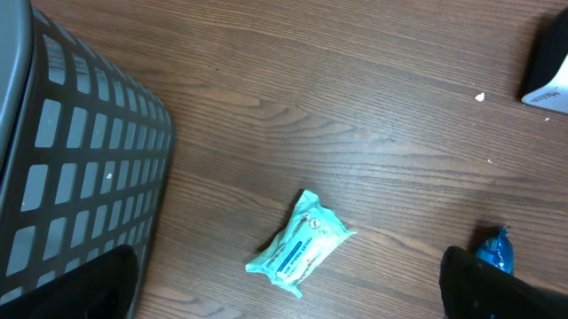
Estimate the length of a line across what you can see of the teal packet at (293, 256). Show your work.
Actual span ≈ 11.6 cm
Edge pixels: (273, 284), (330, 210)
Apparent span = √((330 − 273)² + (284 − 210)²) = 93 px
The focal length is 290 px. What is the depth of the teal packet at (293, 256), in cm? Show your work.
Depth = focal length × actual span / apparent span = 290 × 11.6 / 93 = 36.2 cm
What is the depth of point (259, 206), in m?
0.393
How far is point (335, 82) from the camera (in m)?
0.387
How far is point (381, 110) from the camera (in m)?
0.385
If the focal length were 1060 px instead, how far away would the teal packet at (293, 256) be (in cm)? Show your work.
Depth = focal length × actual span / apparent span = 1060 × 11.6 / 93 = 132.2 cm
